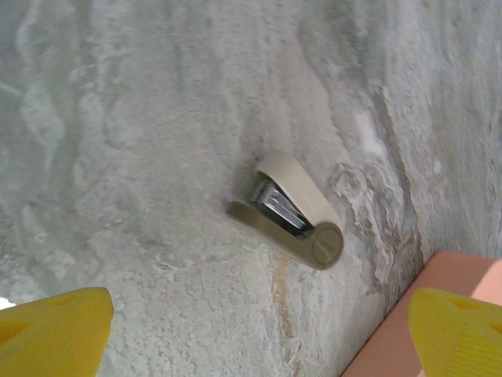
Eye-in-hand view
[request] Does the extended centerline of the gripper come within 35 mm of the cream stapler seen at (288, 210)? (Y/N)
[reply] Y.
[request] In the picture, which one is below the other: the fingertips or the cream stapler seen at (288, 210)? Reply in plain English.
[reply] The fingertips appear below the cream stapler seen at (288, 210) in the picture.
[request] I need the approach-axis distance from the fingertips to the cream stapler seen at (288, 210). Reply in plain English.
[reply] Looking down the gripper's axis, the fingertips are behind the cream stapler seen at (288, 210) by 2.6 in.
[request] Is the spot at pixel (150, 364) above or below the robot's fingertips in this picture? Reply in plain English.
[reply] In the picture, the spot at pixel (150, 364) is below the robot's fingertips.
